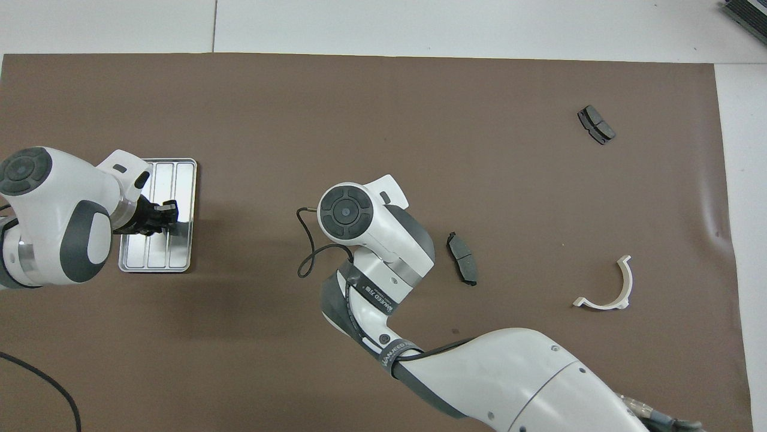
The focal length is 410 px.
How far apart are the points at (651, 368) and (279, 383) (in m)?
0.765
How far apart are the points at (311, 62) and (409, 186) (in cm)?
36.1
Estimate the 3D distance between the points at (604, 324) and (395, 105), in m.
0.646
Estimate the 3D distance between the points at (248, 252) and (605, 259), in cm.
75.5
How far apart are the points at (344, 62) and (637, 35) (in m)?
0.677
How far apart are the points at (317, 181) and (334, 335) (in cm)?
32.6
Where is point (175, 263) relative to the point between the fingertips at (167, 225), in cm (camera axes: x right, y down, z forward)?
2.0, 7.8, -0.5
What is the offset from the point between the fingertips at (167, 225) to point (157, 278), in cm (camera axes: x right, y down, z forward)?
-1.8, 10.9, -0.5
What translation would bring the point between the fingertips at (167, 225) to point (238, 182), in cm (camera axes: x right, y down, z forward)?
13.6, -9.4, 3.2
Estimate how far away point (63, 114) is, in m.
0.904
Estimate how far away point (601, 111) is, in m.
0.916
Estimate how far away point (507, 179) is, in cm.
89.4
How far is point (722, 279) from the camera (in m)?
0.861
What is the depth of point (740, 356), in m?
0.850
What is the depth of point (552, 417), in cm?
37.2
